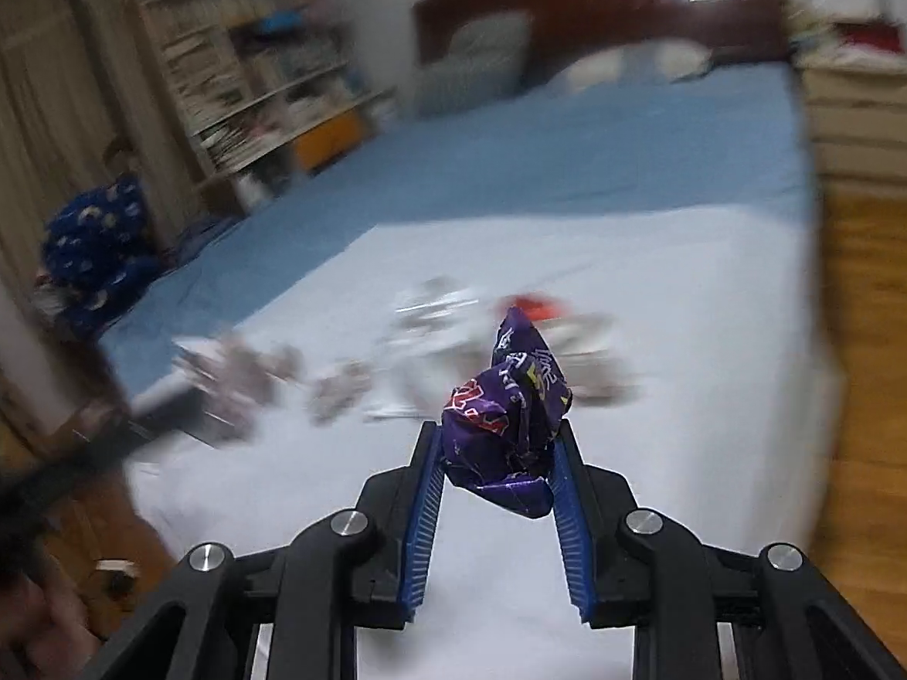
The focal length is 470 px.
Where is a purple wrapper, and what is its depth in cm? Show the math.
Position in the image: (505, 407)
Endpoints: (449, 398), (564, 421)
Apparent size = sqrt((564 - 449)**2 + (421 - 398)**2) = 117 px
Real size ~ 3.1 cm
Depth = focal length * real size / apparent size = 470 * 3.1 / 117 = 12.5 cm
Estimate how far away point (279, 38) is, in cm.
224.4
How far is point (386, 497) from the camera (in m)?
0.094
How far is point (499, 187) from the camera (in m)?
1.026
